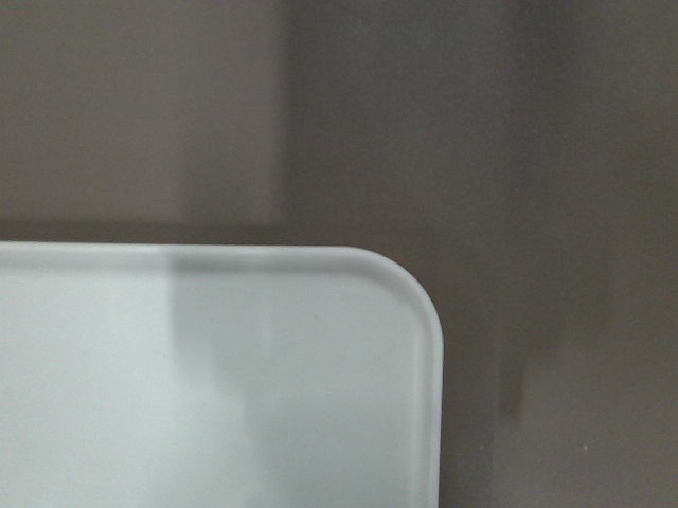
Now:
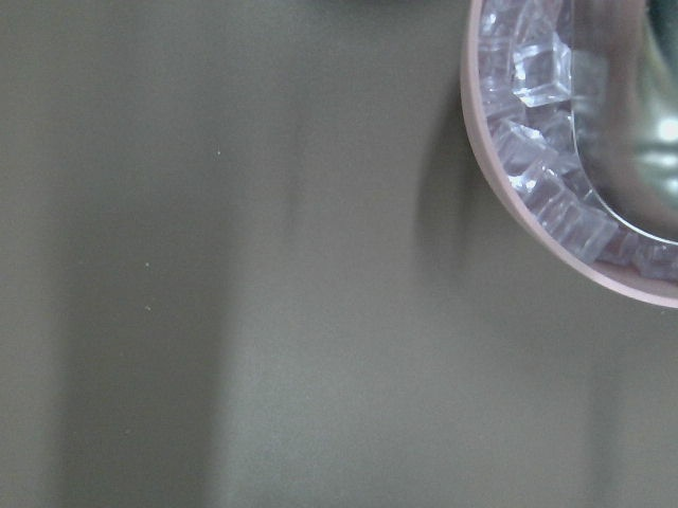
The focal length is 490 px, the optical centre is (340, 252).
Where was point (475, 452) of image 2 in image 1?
out of view
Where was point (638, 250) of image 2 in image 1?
out of view
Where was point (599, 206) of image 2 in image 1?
out of view
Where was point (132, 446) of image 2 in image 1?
out of view
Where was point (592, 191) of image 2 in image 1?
out of view
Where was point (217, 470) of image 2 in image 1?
out of view
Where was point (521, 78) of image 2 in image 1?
out of view
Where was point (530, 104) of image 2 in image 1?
out of view
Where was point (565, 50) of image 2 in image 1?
out of view
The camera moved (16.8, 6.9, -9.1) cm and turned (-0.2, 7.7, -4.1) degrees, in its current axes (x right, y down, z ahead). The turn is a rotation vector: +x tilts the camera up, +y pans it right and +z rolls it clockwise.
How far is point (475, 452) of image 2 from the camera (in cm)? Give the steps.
In image 1: out of view, so can't triangulate
Estimated depth ≈ 29.9 cm
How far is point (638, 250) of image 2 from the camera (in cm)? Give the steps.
In image 1: out of view, so can't triangulate
Estimated depth ≈ 22.3 cm
